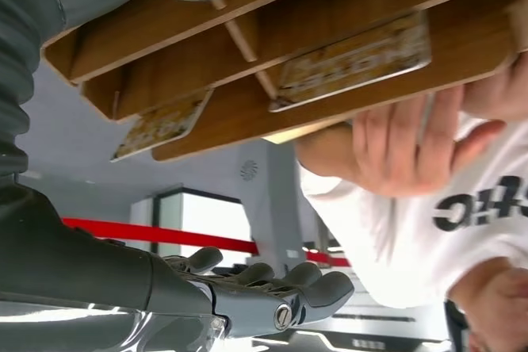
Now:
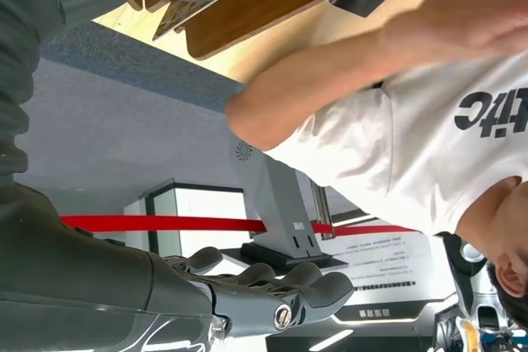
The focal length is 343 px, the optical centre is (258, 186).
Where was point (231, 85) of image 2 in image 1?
hidden
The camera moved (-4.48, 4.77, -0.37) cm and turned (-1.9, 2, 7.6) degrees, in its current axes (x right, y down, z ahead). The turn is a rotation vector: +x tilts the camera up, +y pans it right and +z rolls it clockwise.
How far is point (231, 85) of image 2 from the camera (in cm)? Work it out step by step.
In image 1: hidden, so can't triangulate
Estimated depth ≈ 192.8 cm
